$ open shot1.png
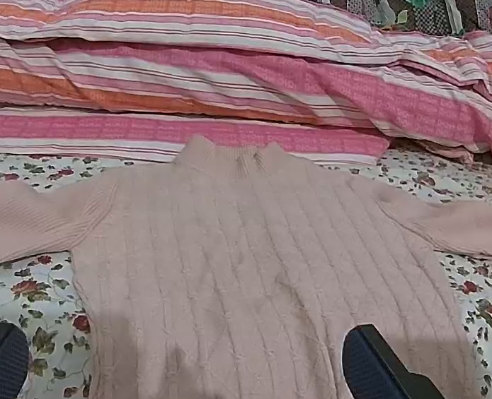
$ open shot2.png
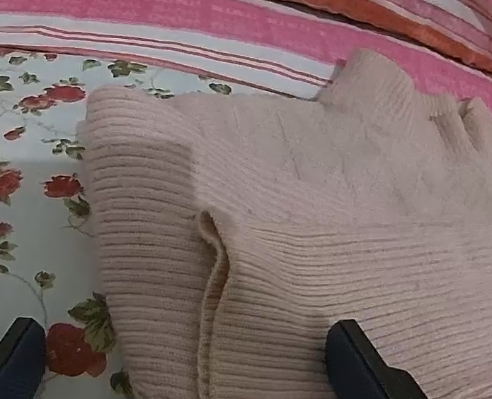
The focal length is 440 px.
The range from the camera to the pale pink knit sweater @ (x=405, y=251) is sixteen centimetres.
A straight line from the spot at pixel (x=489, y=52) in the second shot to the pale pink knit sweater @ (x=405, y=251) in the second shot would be twenty-eight centimetres long.
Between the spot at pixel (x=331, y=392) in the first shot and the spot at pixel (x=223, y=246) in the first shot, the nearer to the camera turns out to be the spot at pixel (x=331, y=392) in the first shot.
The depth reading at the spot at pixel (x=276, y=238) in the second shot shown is fourteen centimetres.
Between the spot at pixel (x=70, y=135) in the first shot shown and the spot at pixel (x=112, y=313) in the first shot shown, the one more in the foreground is the spot at pixel (x=112, y=313) in the first shot shown.
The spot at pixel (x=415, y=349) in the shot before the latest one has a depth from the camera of thirty-four centimetres.
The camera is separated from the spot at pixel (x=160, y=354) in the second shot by ten centimetres.
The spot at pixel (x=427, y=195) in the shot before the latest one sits sixty centimetres from the camera.
